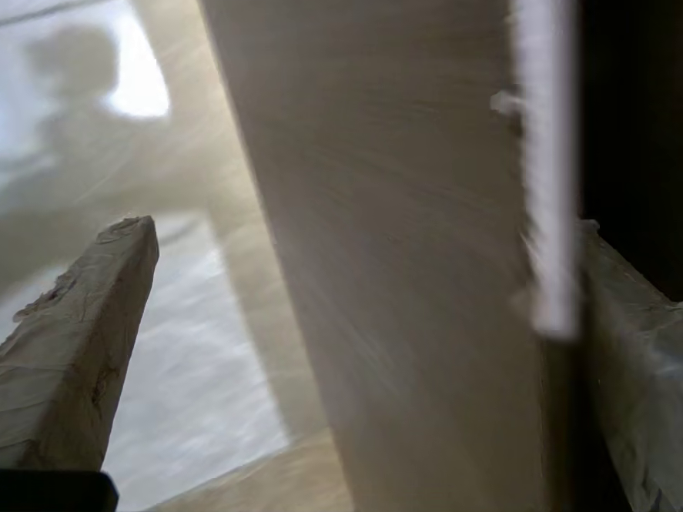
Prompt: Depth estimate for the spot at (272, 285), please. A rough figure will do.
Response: 55cm

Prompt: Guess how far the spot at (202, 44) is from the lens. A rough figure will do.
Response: 44cm

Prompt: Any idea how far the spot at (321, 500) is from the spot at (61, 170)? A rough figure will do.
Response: 46cm

